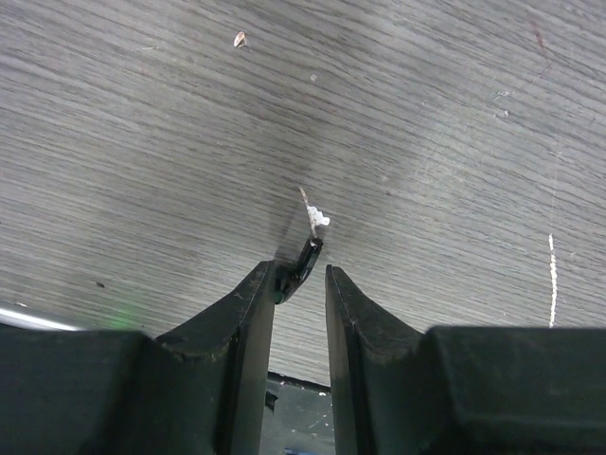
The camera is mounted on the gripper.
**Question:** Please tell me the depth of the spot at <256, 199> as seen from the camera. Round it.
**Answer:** 0.14 metres

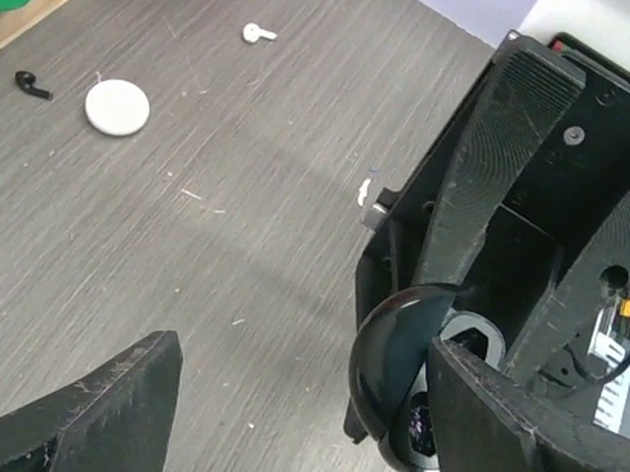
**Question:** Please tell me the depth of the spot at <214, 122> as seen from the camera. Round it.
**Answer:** 0.53 metres

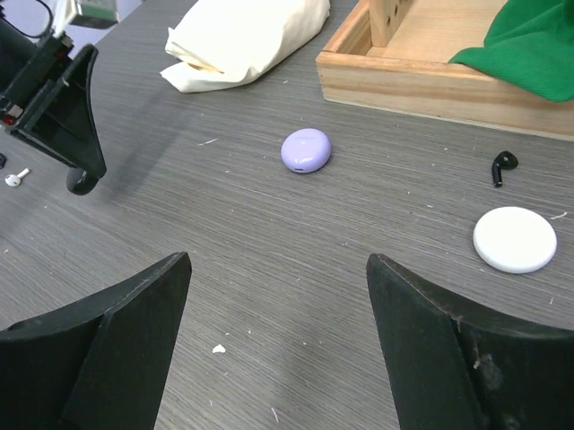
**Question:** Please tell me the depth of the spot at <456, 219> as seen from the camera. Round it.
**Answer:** 0.28 metres

